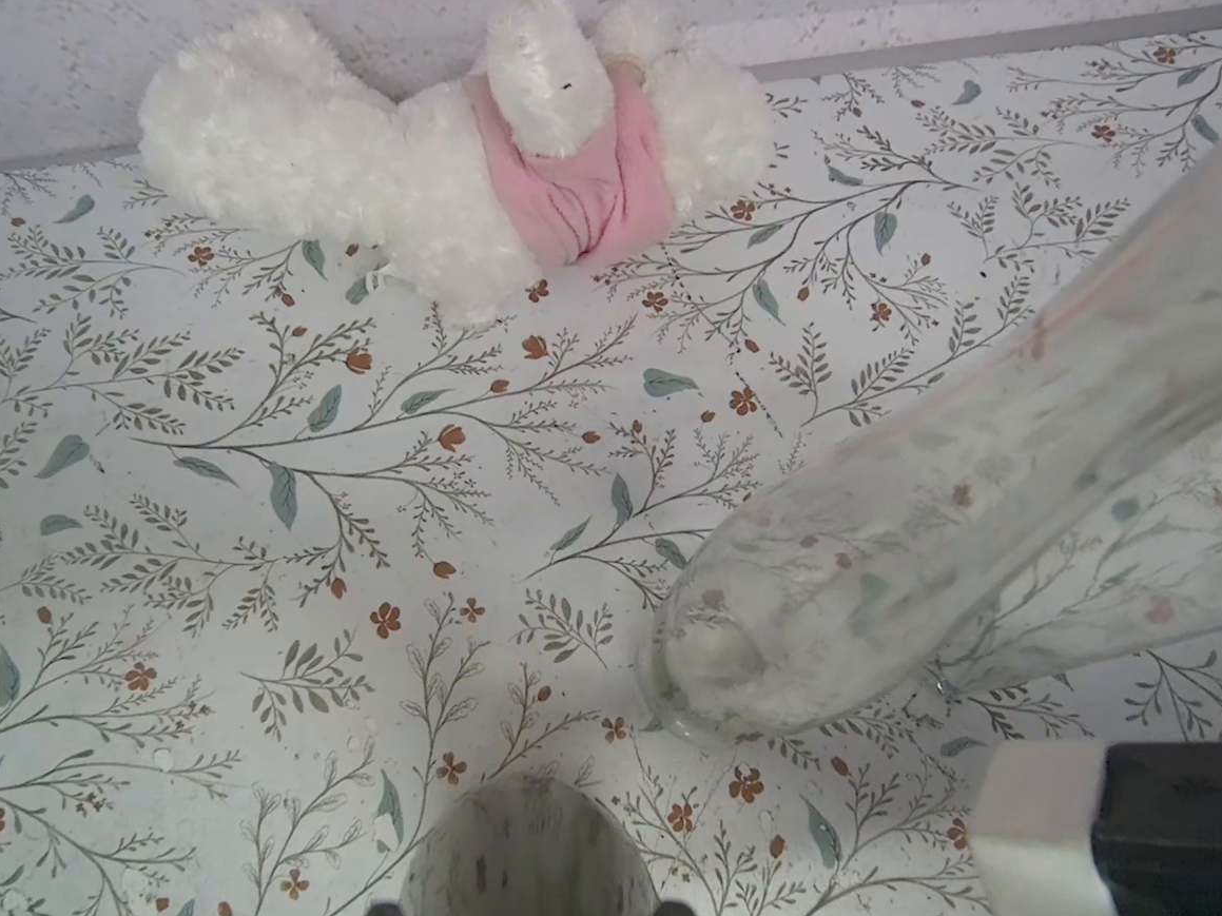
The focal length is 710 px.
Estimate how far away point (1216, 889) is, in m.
0.10
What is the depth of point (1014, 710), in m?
0.35
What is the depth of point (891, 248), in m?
0.44
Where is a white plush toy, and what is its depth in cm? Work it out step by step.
Position in the image: (536, 166)
Opposite edges: (158, 180), (770, 143)
Size in pixels = sqrt((770 - 158)**2 + (180 - 143)**2) = 613 px
Real size ~ 29.9 cm
Depth = focal length * real size / size in pixels = 710 * 29.9 / 613 = 34.6 cm
